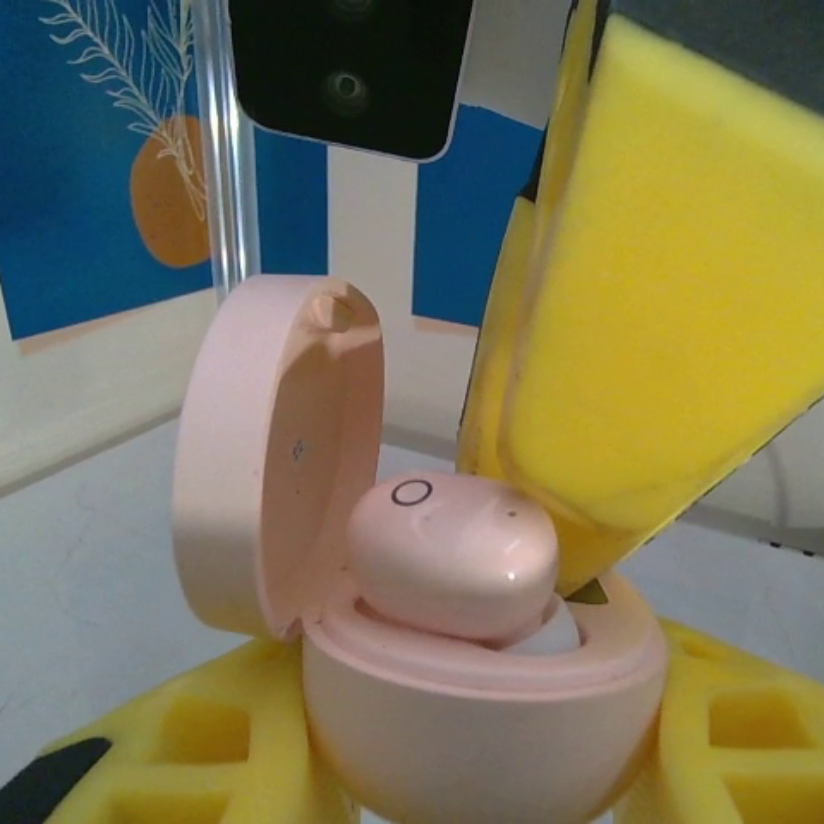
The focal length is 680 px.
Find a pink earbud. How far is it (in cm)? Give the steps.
Position in the image: (450, 560)
Opposite edges: (349, 531), (556, 577)
Apparent size = √((556 - 349)² + (577 - 531)²) = 212 px
Actual size ≈ 2.0 cm
Distance from the camera = focal length · actual size / apparent size = 680 · 2.0 / 212 = 6.4 cm
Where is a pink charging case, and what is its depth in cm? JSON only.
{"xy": [476, 730], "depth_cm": 5.6}
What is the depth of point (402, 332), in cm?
77.6
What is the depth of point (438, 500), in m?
0.063
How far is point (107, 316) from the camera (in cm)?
68.2
